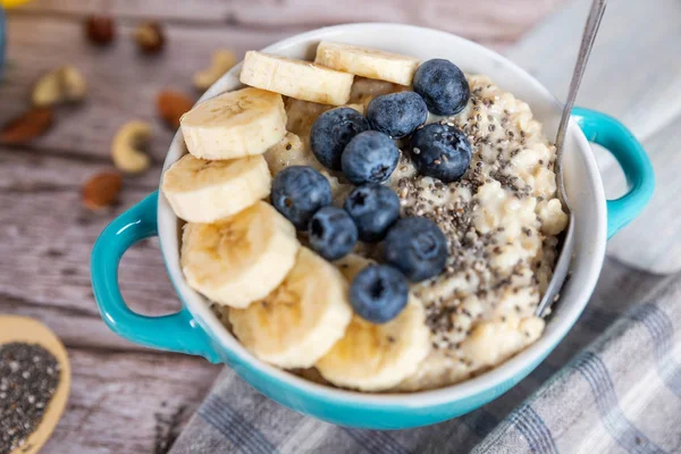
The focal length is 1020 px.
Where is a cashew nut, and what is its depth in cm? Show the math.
Position in the image: (59, 86)
Opposite edges: (32, 95), (84, 78)
Span in pixels = sqrt((84 - 32)**2 + (95 - 78)**2) = 55 px
Real span ~ 2.4 cm
Distance = focal length * real span / span in pixels = 1020 * 2.4 / 55 = 44.5 cm
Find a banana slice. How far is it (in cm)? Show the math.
Position in the image: (377, 345)
Opposite edges: (352, 387), (411, 295)
Span in pixels = sqrt((411 - 352)**2 + (387 - 295)**2) = 109 px
Real span ~ 3.0 cm
Distance = focal length * real span / span in pixels = 1020 * 3.0 / 109 = 28.1 cm
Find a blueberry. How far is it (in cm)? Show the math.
Position in the image: (300, 193)
Opposite edges: (286, 218), (313, 169)
Span in pixels = sqrt((313 - 286)**2 + (218 - 169)**2) = 56 px
Real span ~ 1.6 cm
Distance = focal length * real span / span in pixels = 1020 * 1.6 / 56 = 29.1 cm
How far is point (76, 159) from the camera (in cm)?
43.2
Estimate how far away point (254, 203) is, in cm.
29.9
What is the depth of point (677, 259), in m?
0.376
